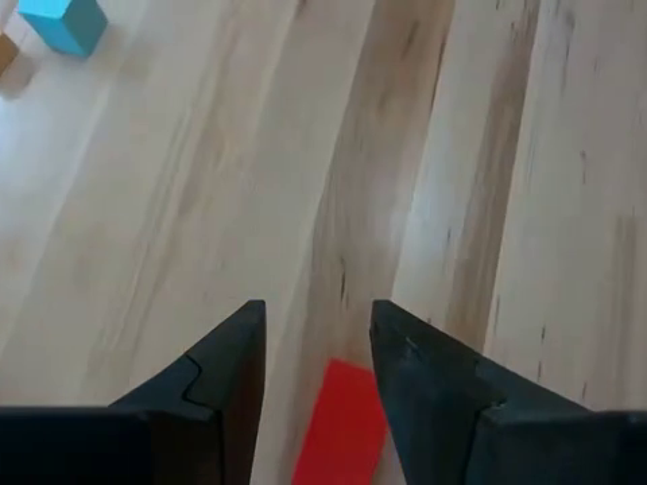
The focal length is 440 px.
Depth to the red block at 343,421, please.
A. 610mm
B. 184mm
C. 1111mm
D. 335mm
B
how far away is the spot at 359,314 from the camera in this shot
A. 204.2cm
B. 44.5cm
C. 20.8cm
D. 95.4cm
C
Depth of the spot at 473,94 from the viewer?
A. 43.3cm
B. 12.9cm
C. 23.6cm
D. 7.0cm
C
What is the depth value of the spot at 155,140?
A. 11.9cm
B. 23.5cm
B
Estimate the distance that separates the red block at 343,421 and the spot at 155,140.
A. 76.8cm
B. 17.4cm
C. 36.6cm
B
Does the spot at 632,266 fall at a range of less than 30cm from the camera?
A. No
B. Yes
B
